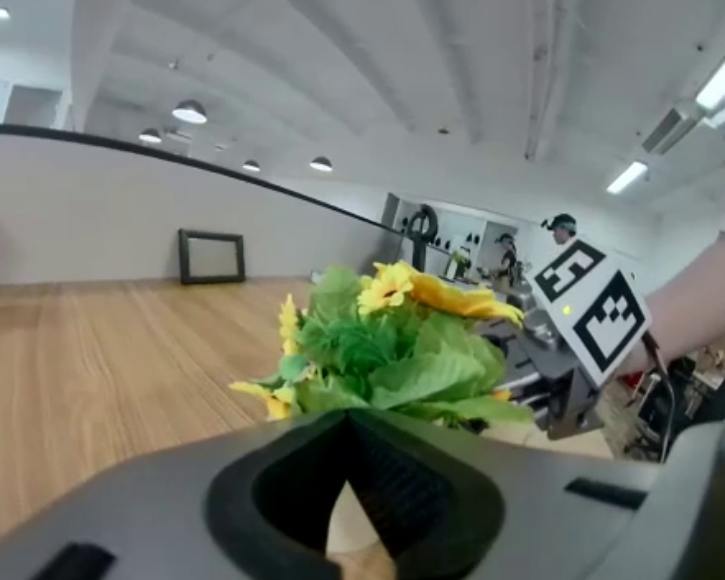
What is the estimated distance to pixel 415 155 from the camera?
5161 mm

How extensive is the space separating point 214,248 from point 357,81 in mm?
4468

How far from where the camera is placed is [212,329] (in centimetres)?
30.4

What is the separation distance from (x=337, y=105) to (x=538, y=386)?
544.8cm

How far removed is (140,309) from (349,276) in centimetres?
33.8

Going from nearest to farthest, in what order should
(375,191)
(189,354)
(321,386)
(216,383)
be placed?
(321,386), (216,383), (189,354), (375,191)

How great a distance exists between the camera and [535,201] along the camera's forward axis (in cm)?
433.5

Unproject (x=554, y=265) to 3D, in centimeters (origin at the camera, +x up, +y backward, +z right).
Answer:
(2.0, -17.7, 15.7)

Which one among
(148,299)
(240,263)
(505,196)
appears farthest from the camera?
(505,196)

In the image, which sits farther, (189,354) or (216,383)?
(189,354)

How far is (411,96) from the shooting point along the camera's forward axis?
11.754 ft

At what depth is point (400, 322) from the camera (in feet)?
0.46

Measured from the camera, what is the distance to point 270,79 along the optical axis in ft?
10.88

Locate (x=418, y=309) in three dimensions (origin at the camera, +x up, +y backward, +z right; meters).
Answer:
(-0.011, -0.140, 0.032)

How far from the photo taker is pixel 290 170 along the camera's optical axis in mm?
5796

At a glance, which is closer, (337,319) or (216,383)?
(337,319)

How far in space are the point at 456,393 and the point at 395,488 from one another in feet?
0.21

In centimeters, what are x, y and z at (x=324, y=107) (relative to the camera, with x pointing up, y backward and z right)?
(363.6, -422.3, -69.6)

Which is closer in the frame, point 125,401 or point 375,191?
point 125,401

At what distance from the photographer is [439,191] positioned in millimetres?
5232

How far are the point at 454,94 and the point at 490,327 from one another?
4.58 metres

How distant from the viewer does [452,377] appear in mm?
123

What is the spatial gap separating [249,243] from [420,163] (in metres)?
5.60
